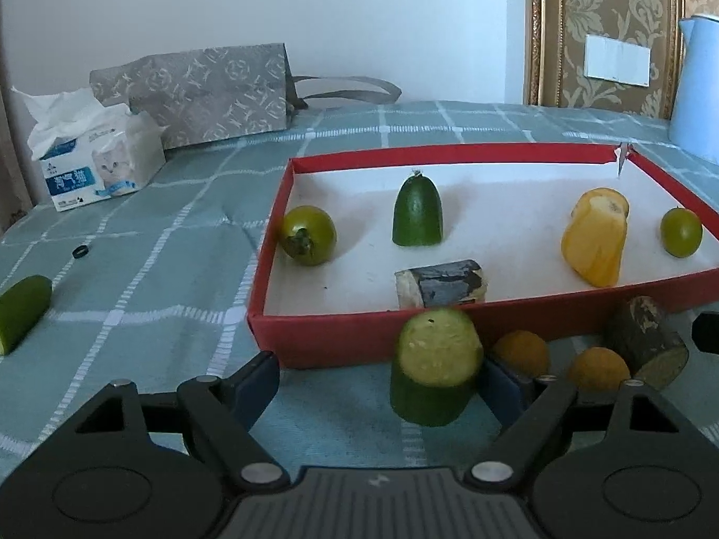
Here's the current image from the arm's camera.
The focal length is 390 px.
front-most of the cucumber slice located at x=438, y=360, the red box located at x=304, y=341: The cucumber slice.
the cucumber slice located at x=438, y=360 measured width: 0.028 metres.
